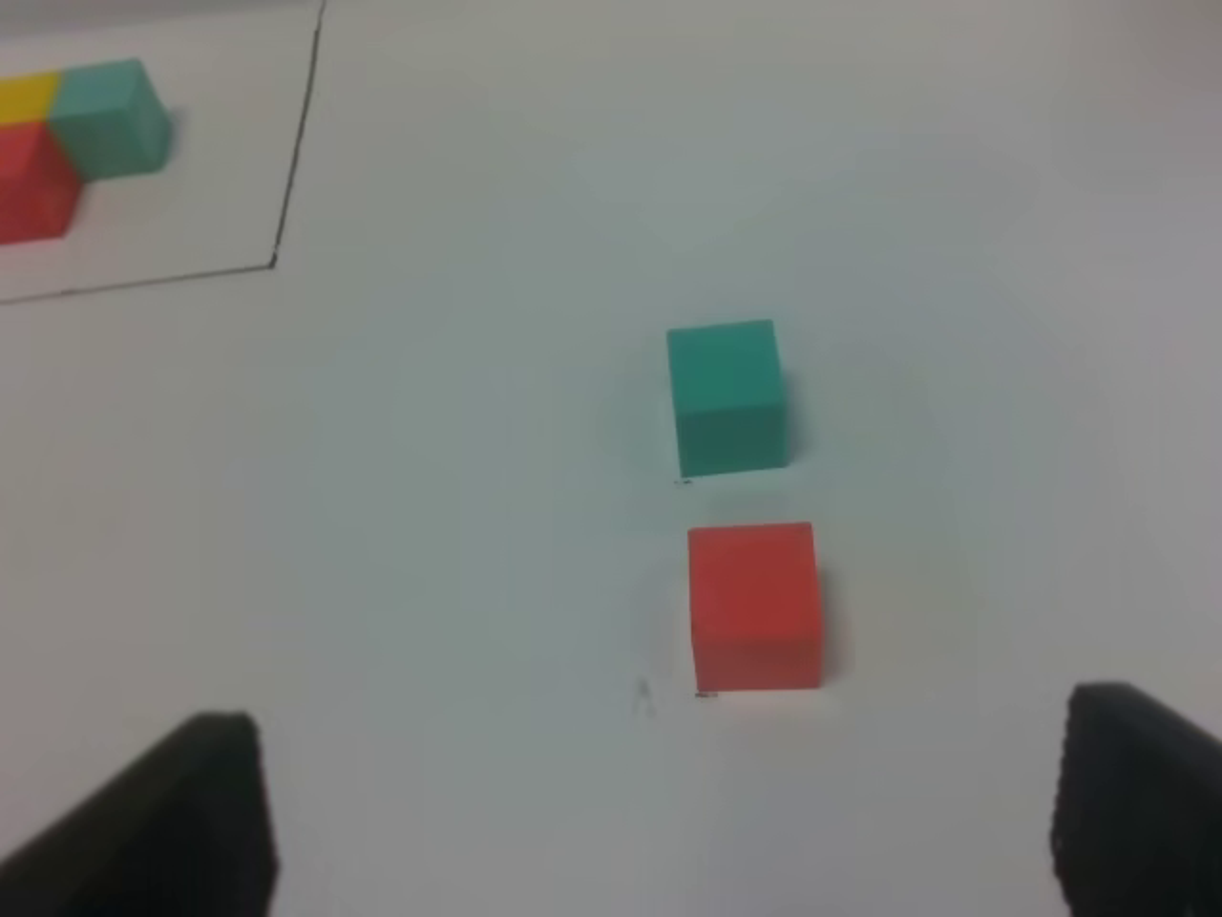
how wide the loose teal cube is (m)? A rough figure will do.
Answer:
Maybe 0.04 m.
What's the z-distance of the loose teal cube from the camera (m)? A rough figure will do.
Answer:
It's roughly 0.39 m from the lens.
